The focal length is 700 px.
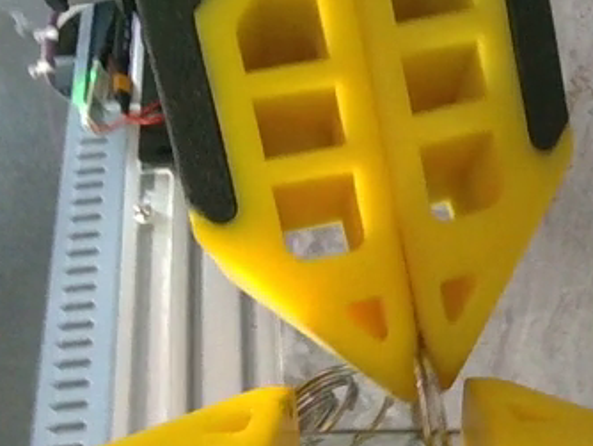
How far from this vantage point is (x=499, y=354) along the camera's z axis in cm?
38.5

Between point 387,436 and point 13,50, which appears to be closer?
point 387,436

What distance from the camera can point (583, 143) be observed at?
43.1cm

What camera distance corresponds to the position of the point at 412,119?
8.5 cm

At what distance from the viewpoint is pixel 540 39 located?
0.085 meters

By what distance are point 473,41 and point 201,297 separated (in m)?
0.345

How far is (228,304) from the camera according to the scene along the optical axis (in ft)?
1.349

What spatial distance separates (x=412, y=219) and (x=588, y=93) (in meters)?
0.412

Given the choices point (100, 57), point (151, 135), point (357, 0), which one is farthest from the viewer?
point (100, 57)

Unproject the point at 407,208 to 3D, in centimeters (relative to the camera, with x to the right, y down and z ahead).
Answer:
(1.4, -0.2, 8.6)

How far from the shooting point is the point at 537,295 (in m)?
0.395

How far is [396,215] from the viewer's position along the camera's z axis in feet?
0.285

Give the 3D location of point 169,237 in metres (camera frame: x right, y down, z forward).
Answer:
(-0.075, 0.008, 0.431)

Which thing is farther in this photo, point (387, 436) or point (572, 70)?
point (572, 70)

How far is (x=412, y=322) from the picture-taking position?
0.294ft

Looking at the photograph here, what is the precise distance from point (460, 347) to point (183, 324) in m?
0.332

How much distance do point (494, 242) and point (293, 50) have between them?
0.038 meters

